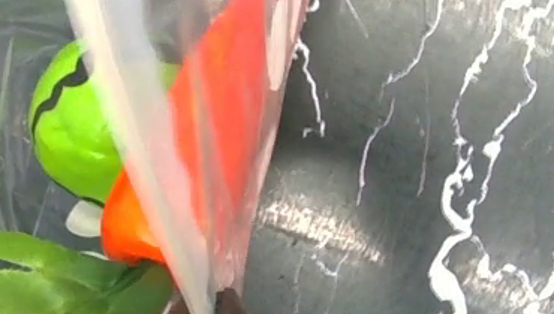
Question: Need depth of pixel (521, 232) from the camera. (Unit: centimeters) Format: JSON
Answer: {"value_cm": 32.1}

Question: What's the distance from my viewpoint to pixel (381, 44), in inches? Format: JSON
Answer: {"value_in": 12.6}

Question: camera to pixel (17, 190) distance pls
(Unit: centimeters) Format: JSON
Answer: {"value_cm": 35.1}

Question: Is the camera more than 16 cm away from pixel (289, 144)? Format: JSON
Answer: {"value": true}

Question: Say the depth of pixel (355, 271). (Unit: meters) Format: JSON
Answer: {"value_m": 0.335}

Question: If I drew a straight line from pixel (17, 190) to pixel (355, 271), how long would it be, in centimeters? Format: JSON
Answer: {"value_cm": 19.0}

